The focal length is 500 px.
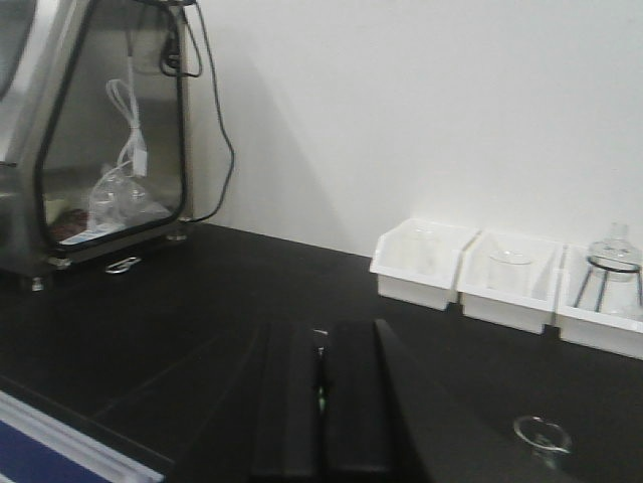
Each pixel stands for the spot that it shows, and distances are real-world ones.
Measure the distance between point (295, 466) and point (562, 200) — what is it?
3.352 feet

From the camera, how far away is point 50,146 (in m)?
0.900

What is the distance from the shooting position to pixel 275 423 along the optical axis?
0.081m

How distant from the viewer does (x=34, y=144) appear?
852mm

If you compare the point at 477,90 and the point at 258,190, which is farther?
the point at 258,190

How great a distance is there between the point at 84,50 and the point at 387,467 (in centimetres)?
107.4

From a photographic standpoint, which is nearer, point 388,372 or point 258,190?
point 388,372

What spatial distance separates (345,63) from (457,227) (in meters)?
0.441

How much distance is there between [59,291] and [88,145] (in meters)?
0.298

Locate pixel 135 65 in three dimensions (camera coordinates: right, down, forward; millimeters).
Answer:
(-397, -341, 1067)

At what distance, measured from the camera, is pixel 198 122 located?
4.391 ft

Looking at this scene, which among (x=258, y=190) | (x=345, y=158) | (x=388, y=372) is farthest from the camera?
(x=258, y=190)

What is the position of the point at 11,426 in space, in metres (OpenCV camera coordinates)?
(-0.430, 0.278, 0.694)

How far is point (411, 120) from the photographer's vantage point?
1075 mm

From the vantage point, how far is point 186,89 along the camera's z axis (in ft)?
3.860

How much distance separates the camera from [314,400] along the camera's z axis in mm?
87

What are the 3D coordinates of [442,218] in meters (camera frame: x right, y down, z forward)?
(0.266, -0.015, 1.091)

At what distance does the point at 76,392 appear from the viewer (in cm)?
63.1

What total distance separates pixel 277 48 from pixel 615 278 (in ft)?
2.801

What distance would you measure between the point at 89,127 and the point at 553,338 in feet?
3.105

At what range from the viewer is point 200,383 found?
656mm

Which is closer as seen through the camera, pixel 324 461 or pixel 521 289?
pixel 324 461

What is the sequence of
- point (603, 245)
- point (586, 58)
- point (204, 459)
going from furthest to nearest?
point (586, 58) → point (603, 245) → point (204, 459)
